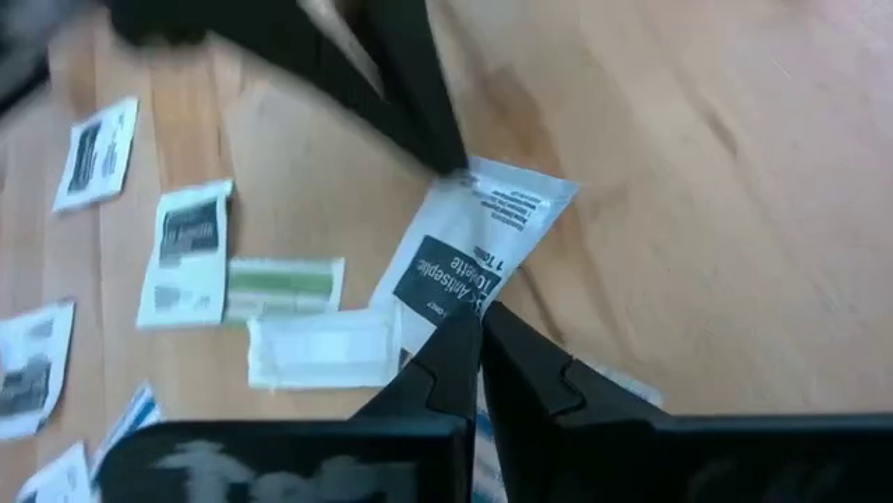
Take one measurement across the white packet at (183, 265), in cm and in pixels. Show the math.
Physical span: about 5.6 cm
Edges: (180, 324), (189, 188)
Apparent span = sqrt((189 - 180)^2 + (324 - 188)^2) = 136 px
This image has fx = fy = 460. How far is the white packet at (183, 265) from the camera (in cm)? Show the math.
Distance = focal length * physical span / apparent span = 460 * 5.6 / 136 = 18.9 cm
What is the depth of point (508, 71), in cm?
13.2
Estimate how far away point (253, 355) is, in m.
0.15
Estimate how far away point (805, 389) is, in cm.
8.5
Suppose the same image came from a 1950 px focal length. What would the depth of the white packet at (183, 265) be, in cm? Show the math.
Distance = focal length * physical span / apparent span = 1950 * 5.6 / 136 = 80.3 cm
